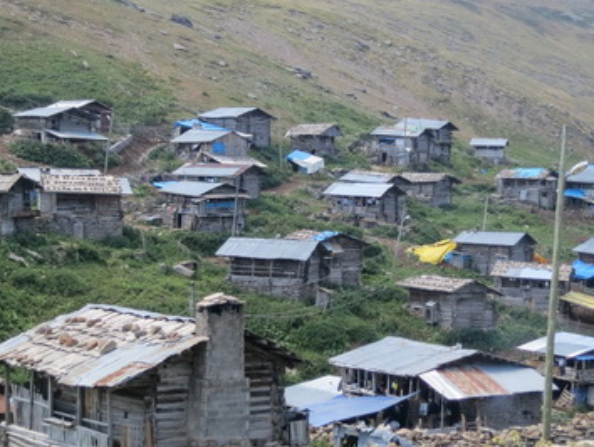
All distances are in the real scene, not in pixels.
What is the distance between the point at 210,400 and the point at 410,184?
54.4 meters

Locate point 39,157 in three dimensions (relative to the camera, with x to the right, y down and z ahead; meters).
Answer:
(-16.51, -4.24, 66.12)

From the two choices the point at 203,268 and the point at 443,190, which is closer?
the point at 203,268

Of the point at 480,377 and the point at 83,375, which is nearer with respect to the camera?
the point at 83,375

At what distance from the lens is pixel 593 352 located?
146 ft

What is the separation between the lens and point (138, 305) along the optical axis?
147 ft

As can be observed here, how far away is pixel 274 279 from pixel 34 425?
2635cm

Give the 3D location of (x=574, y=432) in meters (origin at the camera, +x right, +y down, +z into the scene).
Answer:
(8.45, 6.34, 32.20)

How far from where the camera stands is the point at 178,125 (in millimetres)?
78479

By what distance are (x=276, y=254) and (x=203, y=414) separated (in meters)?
28.0

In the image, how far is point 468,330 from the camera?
5131cm

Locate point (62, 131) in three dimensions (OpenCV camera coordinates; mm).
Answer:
(-15991, -6237, 70398)

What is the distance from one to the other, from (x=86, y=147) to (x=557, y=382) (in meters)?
38.0

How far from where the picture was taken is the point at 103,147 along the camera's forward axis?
7188cm

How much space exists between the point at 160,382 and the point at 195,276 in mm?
28105

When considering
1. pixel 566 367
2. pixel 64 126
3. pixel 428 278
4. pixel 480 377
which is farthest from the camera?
pixel 64 126

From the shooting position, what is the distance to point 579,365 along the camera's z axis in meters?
44.8

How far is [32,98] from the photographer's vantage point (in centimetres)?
7796

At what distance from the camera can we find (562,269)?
2409 inches

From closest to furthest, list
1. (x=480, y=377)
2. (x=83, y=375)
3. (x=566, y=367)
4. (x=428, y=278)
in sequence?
1. (x=83, y=375)
2. (x=480, y=377)
3. (x=566, y=367)
4. (x=428, y=278)

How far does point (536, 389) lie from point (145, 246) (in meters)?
25.1

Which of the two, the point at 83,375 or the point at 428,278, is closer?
the point at 83,375

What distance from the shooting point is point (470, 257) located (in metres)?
63.4
